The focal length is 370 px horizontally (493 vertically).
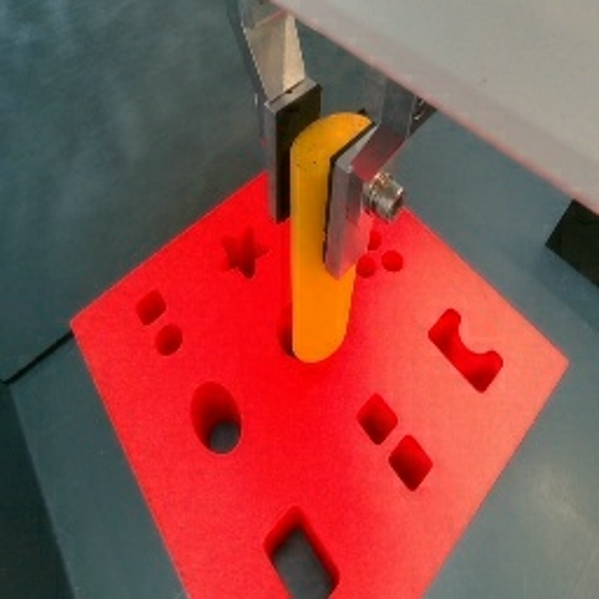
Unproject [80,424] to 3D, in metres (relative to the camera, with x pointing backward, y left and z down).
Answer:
(-0.266, 0.155, 0.067)

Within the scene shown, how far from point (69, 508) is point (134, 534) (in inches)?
1.90

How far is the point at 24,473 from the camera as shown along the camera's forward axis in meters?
0.242

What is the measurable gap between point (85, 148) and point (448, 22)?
300 millimetres

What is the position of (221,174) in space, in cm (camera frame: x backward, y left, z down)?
(-34.1, 6.6, -8.9)

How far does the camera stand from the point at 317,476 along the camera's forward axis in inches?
7.82

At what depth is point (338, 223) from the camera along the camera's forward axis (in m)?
0.120

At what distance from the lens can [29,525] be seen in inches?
8.70

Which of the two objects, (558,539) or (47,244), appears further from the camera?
(47,244)

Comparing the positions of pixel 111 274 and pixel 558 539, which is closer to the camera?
pixel 558 539

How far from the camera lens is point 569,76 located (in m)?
0.054

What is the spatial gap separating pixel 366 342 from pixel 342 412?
0.039m

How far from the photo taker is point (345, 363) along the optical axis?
0.742ft

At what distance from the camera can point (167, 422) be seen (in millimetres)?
214

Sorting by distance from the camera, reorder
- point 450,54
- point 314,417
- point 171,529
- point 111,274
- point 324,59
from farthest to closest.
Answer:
1. point 324,59
2. point 111,274
3. point 314,417
4. point 171,529
5. point 450,54

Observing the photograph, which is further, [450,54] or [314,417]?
[314,417]

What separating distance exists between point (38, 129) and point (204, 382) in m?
0.197

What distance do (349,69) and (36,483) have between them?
395 mm

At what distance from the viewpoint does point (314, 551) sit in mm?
223

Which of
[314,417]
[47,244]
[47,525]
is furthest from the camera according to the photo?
[47,244]

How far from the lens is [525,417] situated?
209 mm

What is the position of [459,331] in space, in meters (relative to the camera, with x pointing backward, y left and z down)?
(-0.234, -0.107, 0.014)

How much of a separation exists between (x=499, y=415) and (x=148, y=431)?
20.3cm
